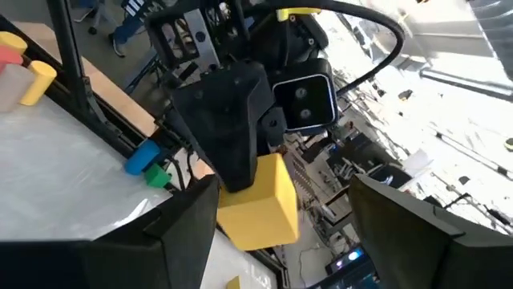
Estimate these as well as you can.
[request] Does reaching the blue cylinder mean moving the hand left or right?
A. right
B. left
[reply] B
[request] How far forward, along the gripper's axis, is the yellow block at 45,73 from the tips of the jaws?
A. 15.4 cm
B. 4.9 cm
C. 27.2 cm
D. 8.7 cm
[reply] C
[request] Where do I need to move, side to side and up and down, to be pointing at the yellow block at 45,73?
A. 30.2 cm right; 2.2 cm up
B. 30.2 cm right; 2.2 cm down
C. 30.2 cm left; 2.2 cm down
D. 30.2 cm left; 2.2 cm up
[reply] D
[request] Robot, how far forward along the tool axis is the blue cylinder from your fingertips?
A. 18.6 cm
B. 11.1 cm
C. 31.4 cm
D. 52.9 cm
[reply] C
